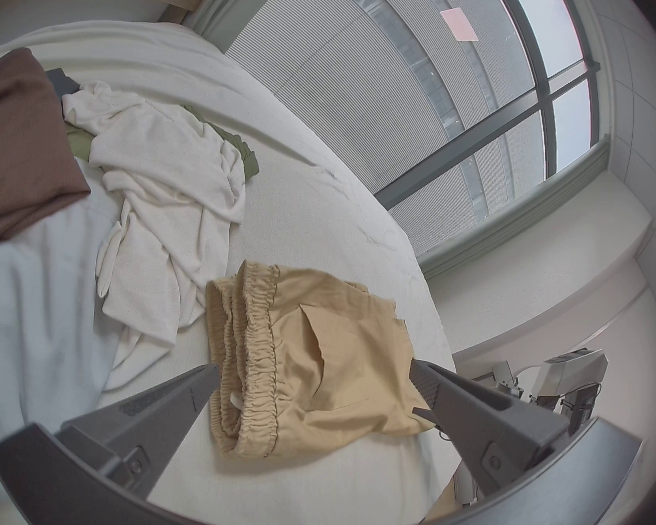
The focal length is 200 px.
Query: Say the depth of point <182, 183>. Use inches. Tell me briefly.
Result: From where the picture was taken, point <182, 183> is about 5.8 inches away.
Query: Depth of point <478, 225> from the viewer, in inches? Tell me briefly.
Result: Along the camera's viewing axis, point <478, 225> is 60.2 inches out.
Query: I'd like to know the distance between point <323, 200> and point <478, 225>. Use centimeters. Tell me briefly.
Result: The real-world distance between point <323, 200> and point <478, 225> is approximately 166.5 centimeters.
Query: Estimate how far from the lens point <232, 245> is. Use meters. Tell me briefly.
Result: The camera is separated from point <232, 245> by 0.219 meters.
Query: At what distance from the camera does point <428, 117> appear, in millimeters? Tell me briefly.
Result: Measured from the camera, point <428, 117> is 1126 millimeters away.
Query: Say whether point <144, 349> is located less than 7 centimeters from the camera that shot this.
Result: nope
